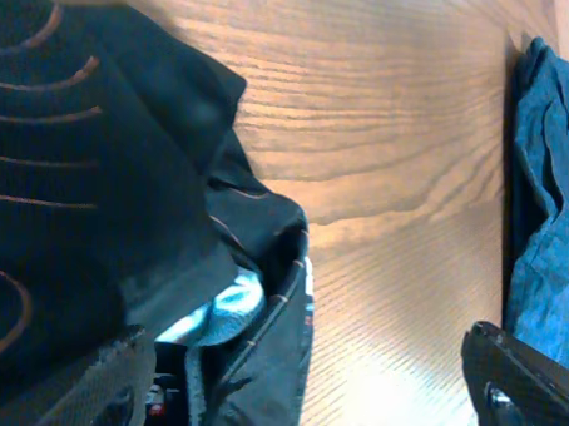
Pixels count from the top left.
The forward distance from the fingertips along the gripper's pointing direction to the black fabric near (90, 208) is 0.02 m.
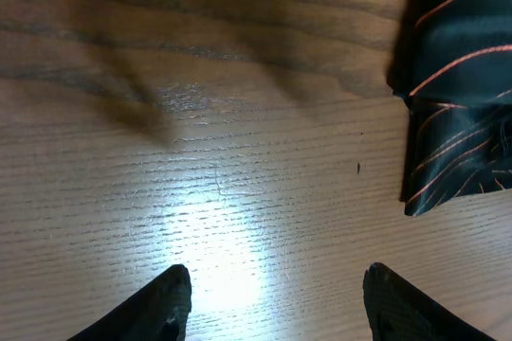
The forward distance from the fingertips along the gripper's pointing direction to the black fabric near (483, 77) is 0.06 m.
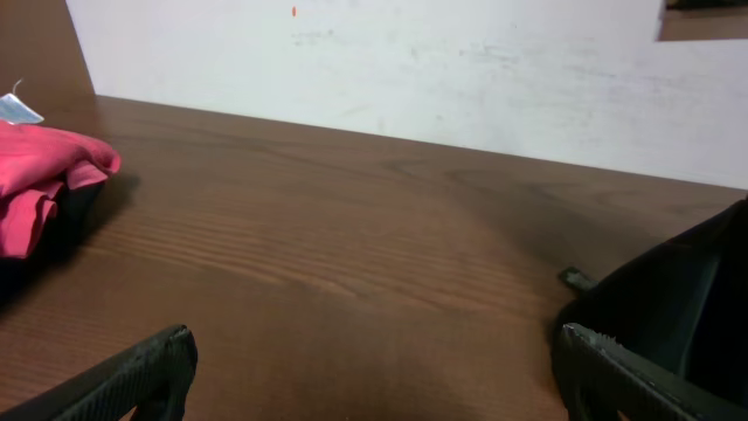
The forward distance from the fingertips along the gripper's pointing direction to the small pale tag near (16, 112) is 0.28 m.
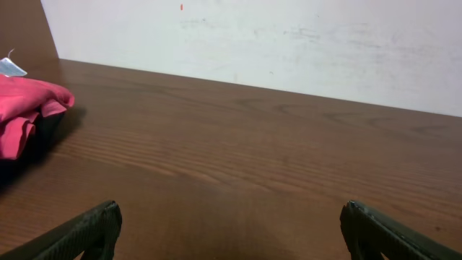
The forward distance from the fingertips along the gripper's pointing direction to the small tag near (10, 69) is 0.28 m.
